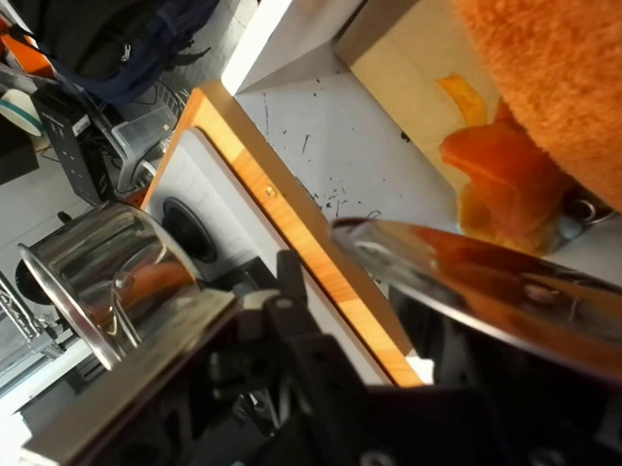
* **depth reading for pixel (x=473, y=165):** 8.3 inches
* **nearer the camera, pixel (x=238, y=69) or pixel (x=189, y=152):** pixel (x=238, y=69)
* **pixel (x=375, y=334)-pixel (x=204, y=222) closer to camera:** pixel (x=375, y=334)
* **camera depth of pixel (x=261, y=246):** 10.2 inches
